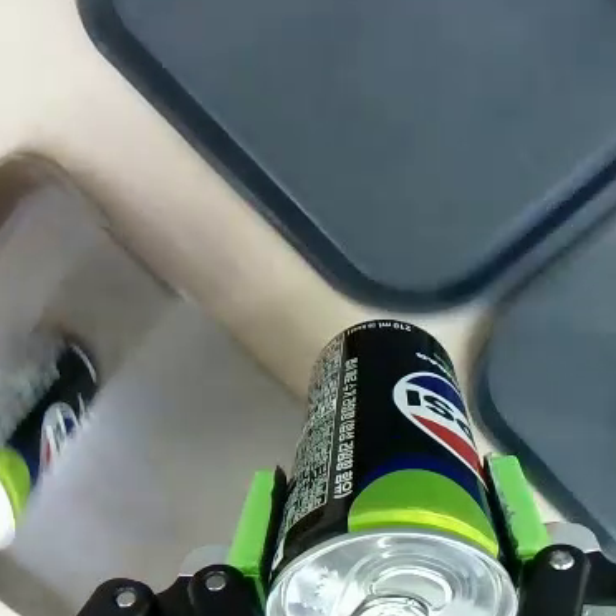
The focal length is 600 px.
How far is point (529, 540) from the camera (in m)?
0.108
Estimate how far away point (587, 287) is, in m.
0.302
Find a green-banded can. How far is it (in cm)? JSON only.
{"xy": [391, 595], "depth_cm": 10.6}
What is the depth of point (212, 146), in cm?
25.4
